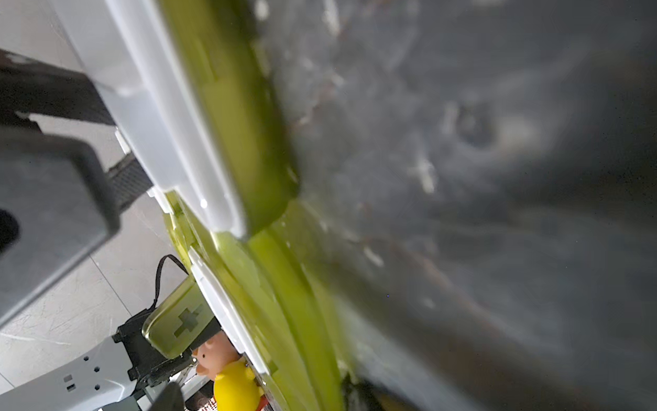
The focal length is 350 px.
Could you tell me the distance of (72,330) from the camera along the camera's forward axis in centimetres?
66.5

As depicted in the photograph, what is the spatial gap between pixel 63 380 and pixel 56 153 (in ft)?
1.501

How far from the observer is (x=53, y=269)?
5.4 cm

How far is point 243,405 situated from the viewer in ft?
2.556

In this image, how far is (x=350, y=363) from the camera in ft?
0.312

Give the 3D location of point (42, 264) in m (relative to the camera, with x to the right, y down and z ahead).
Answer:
(-0.049, 0.009, 0.053)

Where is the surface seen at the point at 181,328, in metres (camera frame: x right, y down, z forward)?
(-0.136, 0.105, 0.307)

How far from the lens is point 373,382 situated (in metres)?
0.089

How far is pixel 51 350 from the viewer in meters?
0.649

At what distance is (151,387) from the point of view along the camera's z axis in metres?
0.423

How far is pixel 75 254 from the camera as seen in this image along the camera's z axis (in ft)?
0.176

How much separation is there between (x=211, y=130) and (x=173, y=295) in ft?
0.934

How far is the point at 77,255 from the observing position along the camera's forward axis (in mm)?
54

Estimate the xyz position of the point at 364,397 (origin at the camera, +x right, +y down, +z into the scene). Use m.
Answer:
(0.008, 0.043, 0.088)
